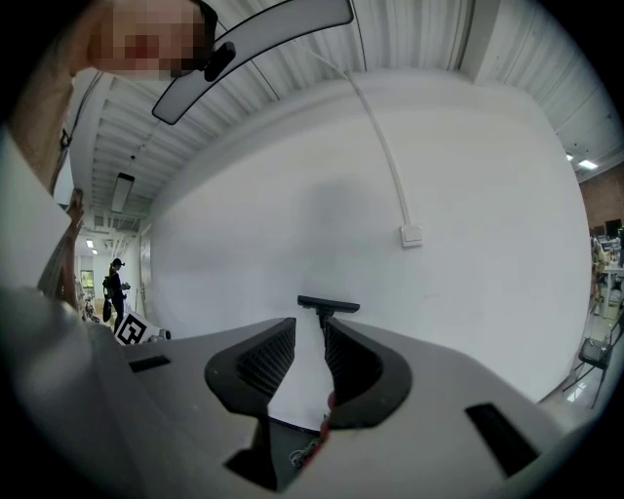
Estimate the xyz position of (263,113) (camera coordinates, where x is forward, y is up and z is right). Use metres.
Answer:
(0.937, 1.084, -0.378)

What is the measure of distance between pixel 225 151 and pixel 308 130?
77.3 cm

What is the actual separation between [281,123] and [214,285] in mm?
1262

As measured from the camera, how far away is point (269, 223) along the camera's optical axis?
81.2 centimetres

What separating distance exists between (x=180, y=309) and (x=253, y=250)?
1233 millimetres

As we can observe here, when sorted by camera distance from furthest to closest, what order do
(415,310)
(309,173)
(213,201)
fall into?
(213,201)
(309,173)
(415,310)

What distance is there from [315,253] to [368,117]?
32.65 inches

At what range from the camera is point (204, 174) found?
3.696 ft

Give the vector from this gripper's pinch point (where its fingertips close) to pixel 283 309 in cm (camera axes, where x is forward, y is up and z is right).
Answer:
(64.4, -29.2, -13.7)

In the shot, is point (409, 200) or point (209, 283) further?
point (209, 283)

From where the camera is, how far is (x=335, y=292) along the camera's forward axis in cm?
66.1

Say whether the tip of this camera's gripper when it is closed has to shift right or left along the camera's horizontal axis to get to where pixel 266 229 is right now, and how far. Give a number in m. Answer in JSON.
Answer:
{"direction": "left", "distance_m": 0.239}

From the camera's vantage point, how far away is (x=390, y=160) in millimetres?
602

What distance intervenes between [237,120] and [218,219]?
97.2cm

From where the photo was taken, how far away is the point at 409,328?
0.532 metres

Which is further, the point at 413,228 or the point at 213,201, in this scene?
the point at 213,201

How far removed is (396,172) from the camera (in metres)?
0.591

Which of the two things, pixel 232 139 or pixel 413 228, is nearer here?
pixel 413 228

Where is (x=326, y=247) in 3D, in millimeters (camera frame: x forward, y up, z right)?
(692, -7, 77)

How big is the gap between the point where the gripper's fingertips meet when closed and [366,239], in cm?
58.7

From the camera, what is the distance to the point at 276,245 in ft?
2.586

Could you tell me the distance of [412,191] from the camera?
1.849 feet

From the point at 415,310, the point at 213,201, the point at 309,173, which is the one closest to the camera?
the point at 415,310

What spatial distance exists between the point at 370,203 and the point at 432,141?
1.617 ft

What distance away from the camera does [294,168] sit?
2.567 ft

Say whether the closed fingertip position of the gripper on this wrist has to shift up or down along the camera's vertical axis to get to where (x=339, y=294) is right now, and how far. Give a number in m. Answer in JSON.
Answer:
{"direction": "down", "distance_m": 0.175}

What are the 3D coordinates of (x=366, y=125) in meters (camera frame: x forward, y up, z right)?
(0.650, 0.664, 0.310)
